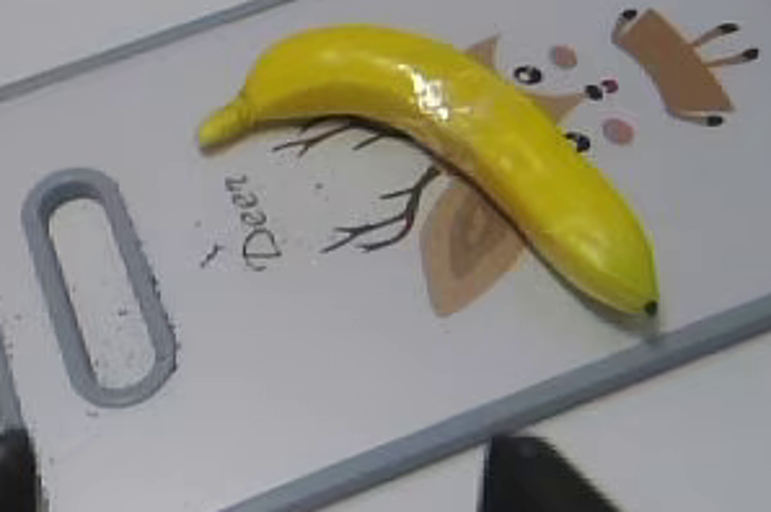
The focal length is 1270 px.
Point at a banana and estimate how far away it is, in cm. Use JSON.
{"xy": [389, 76], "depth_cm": 48.3}
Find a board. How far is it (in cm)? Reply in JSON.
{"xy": [252, 332], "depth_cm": 46.1}
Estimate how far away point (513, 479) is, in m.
0.108
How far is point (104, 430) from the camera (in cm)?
44.7
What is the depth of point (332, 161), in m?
0.502
